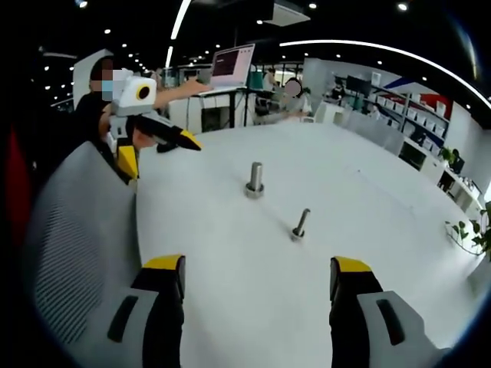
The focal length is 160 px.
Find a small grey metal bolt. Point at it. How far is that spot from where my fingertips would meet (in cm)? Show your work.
Where the fingertips would meet: pixel (256, 261), depth ≈ 12.5 cm
Small grey metal bolt: pixel (255, 188), depth ≈ 29.5 cm
Ahead = object depth − fingertip depth = 29.5 − 12.5 = 17.0 cm
Right of the fingertips ≈ 0.3 cm
Down from the fingertips ≈ -6.0 cm
Straight-line distance = √(ahead² + right² + down²) = √(17.0² + 0.3² + (-6.0)²) = 18.0 cm
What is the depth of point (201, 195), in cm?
29.9
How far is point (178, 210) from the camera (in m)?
0.26
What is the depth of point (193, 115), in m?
1.75
